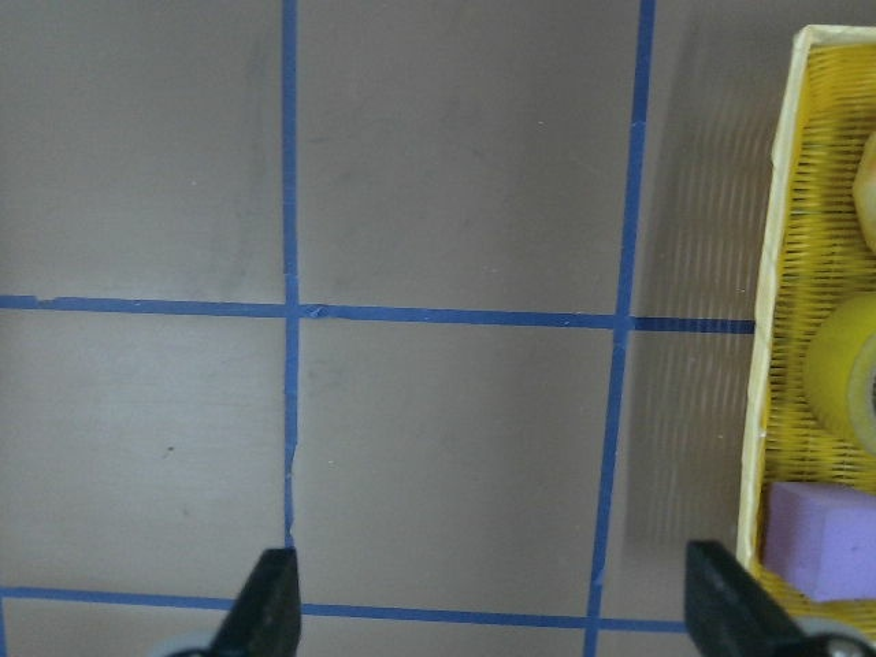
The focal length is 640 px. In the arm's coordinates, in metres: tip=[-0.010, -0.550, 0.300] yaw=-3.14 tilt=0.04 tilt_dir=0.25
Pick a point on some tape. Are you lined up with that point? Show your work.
Tape: at (841, 356)
Going straight down, the gripper lands at: (473, 357)
Error right in the picture ≈ 0.237 m
Error up in the picture ≈ 0.004 m
Picture right, in the arm's axes = (cos(yaw), sin(yaw)) = (cos(-3.14), sin(-3.14)) = (-1.000, -0.002)
Picture up, in the arm's axes = (-sin(yaw), cos(yaw)) = (0.002, -1.000)
Move = error right × picture right + error up × picture up = 0.237 × (-1.000, -0.002) + 0.004 × (0.002, -1.000) = (-0.237, -0.004) m
Target = tip + move = (-0.010, -0.550) + (-0.237, -0.004) = (-0.247, -0.554) m
Distance to move = √((-0.237)² + (-0.004)²) = 0.237 m
Lined up (within 0.02 m)? 0.237 ≥ 0.02, so no
